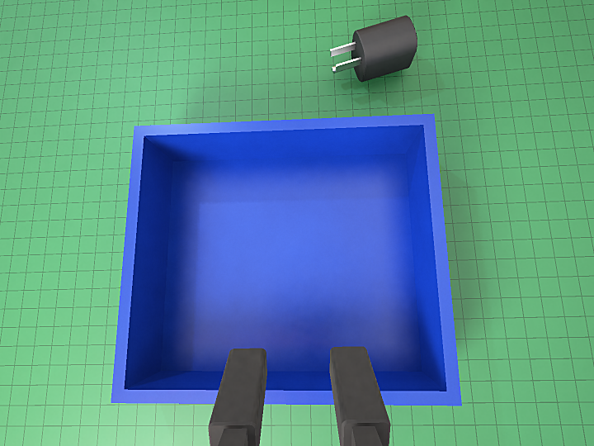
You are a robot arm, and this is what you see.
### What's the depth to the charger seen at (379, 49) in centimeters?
23.2 centimeters

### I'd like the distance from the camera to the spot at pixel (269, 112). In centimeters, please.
26.5 centimeters

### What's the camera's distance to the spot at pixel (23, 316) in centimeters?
24.7 centimeters

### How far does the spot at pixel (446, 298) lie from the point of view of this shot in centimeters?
18.6 centimeters

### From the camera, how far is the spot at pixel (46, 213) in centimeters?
26.1 centimeters

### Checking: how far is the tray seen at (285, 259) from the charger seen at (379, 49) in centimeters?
15.6 centimeters

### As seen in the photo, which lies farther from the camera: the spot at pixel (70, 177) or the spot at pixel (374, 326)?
The spot at pixel (70, 177)

